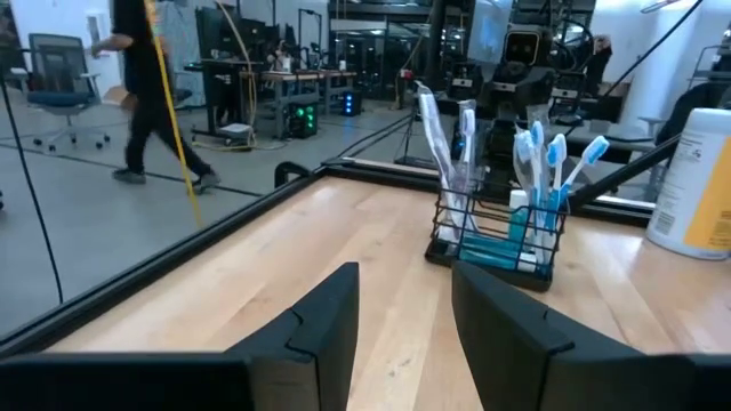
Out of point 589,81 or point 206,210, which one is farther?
point 206,210

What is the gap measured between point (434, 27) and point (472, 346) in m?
1.45

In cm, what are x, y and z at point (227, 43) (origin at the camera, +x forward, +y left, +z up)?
(440.8, 168.9, 198.6)

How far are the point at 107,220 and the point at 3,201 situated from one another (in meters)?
0.87

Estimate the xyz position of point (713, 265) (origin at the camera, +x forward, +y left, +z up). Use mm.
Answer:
(539, -508, -83)

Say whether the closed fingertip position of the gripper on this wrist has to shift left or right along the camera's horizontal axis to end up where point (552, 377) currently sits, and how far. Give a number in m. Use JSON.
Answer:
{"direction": "right", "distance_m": 0.019}

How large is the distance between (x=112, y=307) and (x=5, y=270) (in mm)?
2191

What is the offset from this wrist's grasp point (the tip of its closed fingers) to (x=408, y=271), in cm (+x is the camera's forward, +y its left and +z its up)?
(35.6, -4.0, -5.9)

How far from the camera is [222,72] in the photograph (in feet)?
14.58

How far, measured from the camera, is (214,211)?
2.69m

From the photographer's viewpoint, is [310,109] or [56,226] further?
[310,109]

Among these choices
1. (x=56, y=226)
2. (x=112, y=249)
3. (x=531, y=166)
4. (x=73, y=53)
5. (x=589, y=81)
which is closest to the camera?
(x=531, y=166)

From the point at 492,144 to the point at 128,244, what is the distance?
2234mm

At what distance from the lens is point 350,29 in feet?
17.28

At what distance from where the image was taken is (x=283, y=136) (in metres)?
4.89

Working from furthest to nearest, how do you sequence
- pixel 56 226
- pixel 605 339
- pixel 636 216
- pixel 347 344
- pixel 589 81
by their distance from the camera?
pixel 56 226 → pixel 636 216 → pixel 589 81 → pixel 347 344 → pixel 605 339

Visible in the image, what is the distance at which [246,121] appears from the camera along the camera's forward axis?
4.68 m

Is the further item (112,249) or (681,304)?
(112,249)

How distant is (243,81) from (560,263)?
4.71 m

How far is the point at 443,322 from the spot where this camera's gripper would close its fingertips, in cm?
29.2

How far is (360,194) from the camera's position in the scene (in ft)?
2.37

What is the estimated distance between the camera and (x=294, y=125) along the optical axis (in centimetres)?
489.8

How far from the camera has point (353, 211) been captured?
0.64 metres

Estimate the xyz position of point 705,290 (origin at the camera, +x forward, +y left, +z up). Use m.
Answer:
(0.471, -0.433, -0.105)

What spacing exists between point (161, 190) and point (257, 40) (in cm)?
251.0

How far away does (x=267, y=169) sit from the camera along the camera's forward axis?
12.094 feet

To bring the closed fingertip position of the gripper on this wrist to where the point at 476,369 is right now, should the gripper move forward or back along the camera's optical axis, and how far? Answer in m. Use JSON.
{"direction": "back", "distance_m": 0.021}
